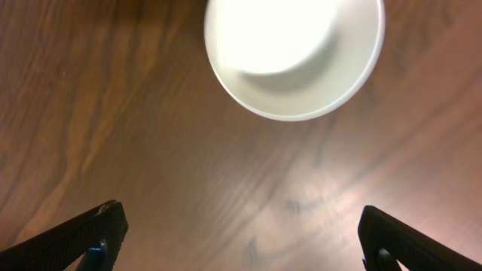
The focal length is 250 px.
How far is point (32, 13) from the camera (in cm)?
20.6
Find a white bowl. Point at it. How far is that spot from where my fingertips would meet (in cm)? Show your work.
Where the fingertips would meet: at (238, 224), depth ≈ 9.5 cm
White bowl: at (294, 90), depth ≈ 21.2 cm
Ahead = object depth − fingertip depth = 21.2 − 9.5 = 11.7 cm
Right of the fingertips ≈ 4.8 cm
Down from the fingertips ≈ -7.3 cm
Straight-line distance = √(ahead² + right² + down²) = √(11.7² + 4.8² + (-7.3)²) = 14.6 cm
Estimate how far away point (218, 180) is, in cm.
24.3
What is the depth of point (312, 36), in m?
0.207
